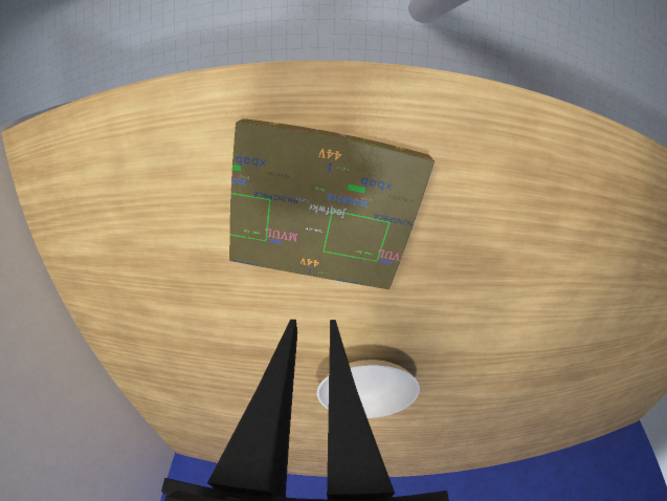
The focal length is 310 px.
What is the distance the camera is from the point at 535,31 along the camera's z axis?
2.295 ft

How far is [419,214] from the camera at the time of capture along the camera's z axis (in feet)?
0.910

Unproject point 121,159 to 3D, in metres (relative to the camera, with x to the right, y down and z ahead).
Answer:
(-0.214, -0.094, 0.253)

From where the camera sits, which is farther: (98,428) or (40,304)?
(98,428)

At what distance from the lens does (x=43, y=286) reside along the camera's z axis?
0.333 meters

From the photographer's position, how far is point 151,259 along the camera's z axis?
1.041 feet

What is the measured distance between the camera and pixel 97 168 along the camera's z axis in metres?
0.257

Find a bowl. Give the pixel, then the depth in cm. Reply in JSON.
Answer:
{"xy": [378, 387], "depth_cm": 41.9}

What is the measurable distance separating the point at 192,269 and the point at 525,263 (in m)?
0.374

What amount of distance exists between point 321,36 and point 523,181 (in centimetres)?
82.2

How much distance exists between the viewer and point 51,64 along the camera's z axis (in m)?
0.745

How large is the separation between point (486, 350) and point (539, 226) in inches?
7.62

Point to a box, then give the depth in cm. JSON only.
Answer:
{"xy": [323, 202], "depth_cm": 25.3}

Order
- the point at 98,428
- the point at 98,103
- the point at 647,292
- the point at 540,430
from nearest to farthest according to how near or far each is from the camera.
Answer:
1. the point at 98,103
2. the point at 647,292
3. the point at 98,428
4. the point at 540,430

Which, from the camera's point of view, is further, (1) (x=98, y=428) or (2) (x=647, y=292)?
(1) (x=98, y=428)

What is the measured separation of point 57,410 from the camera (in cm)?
32.0

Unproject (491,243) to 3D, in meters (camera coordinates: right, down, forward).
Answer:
(0.163, -0.008, 0.290)

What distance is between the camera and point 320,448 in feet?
1.854

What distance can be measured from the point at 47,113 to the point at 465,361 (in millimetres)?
622
